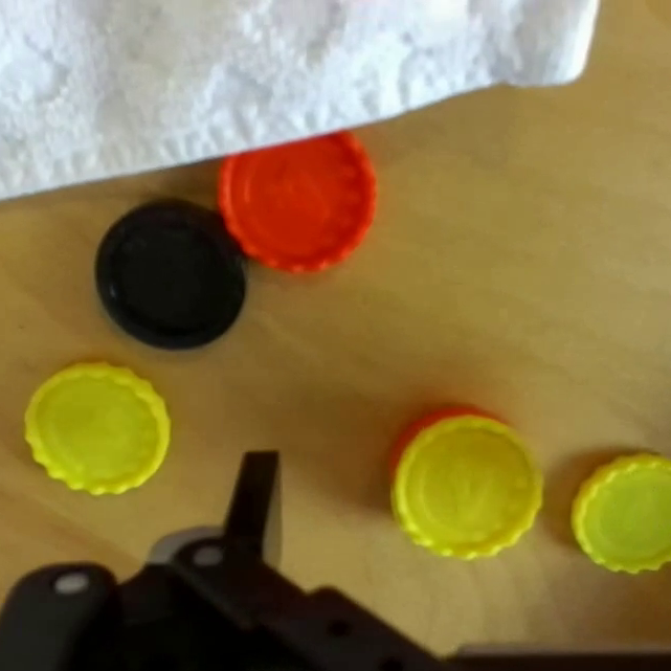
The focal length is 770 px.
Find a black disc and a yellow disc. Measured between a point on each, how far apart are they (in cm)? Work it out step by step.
Black disc: at (170, 270), depth ≈ 16.1 cm
Yellow disc: at (95, 417), depth ≈ 17.5 cm
Gap across the image ≈ 3.7 cm
Depth gap = 17.5 - 16.1 = 1.4 cm
Straight-line distance = √(gap across the image² + depth gap²) = √(3.7² + 1.4²) = 4.0 cm
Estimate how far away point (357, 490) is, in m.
0.189
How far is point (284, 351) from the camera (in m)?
0.174
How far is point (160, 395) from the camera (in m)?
0.177
